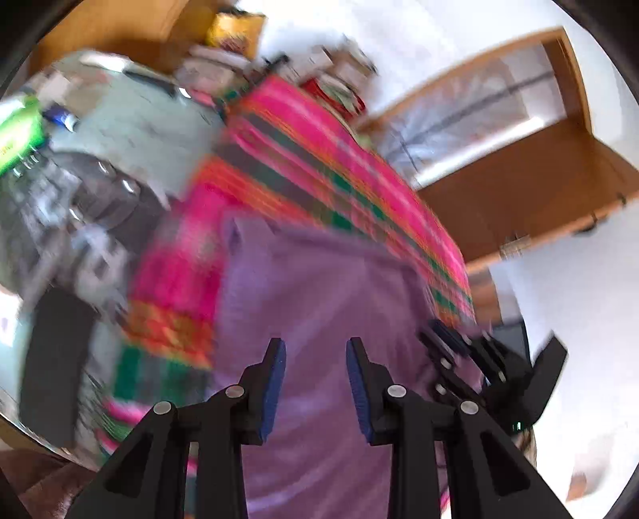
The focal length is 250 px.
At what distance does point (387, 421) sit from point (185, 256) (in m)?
0.15

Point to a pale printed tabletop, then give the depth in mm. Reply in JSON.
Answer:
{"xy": [132, 128], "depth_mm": 235}

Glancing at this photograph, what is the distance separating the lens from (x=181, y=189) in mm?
277

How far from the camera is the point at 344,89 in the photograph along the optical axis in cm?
82.6

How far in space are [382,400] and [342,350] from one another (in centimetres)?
12.9

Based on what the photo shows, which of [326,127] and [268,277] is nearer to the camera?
[268,277]

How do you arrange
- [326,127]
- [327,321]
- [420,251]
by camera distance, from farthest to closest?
1. [420,251]
2. [326,127]
3. [327,321]

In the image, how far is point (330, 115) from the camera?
372 millimetres

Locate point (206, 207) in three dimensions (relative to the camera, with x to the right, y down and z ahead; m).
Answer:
(-0.085, -0.056, 0.169)

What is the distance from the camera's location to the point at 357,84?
826mm

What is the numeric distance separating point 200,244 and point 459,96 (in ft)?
5.78

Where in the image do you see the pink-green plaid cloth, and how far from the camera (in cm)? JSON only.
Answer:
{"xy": [320, 168], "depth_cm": 29.0}

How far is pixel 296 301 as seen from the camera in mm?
183

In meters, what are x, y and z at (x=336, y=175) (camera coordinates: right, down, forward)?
(0.026, -0.142, 0.310)

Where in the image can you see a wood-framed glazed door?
[519, 132]

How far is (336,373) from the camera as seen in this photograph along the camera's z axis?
0.19m

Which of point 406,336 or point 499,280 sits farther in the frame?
point 499,280

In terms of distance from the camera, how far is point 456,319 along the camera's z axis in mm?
493

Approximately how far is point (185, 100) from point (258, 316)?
1.426ft

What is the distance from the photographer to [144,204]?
237 millimetres
